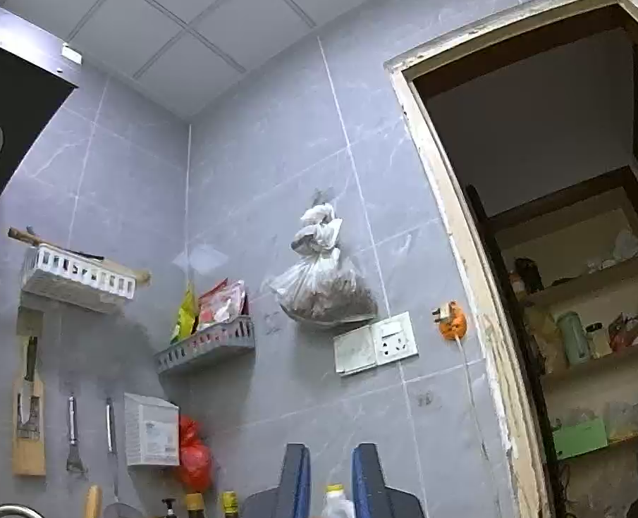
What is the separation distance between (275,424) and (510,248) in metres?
1.68

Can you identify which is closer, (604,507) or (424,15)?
(424,15)

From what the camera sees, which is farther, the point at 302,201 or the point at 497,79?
the point at 497,79

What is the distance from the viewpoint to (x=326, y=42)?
129.0cm

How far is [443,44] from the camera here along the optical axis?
40.60 inches

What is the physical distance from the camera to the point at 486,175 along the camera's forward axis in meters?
1.98

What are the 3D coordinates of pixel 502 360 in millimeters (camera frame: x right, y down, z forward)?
(326, 169, 702)

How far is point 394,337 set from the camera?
31.76 inches

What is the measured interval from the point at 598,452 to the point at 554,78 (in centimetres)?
154.5

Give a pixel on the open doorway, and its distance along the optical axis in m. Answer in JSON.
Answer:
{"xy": [596, 311], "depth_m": 1.732}

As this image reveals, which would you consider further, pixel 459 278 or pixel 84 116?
pixel 84 116

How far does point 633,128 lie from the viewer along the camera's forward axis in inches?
60.35

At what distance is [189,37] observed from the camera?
4.160ft

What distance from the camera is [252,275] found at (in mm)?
1084

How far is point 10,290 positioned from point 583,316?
2156mm

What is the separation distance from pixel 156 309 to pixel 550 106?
65.80 inches

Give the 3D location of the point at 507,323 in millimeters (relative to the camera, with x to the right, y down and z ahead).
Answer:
(355, 110, 759)

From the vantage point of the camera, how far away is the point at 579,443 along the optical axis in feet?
4.68
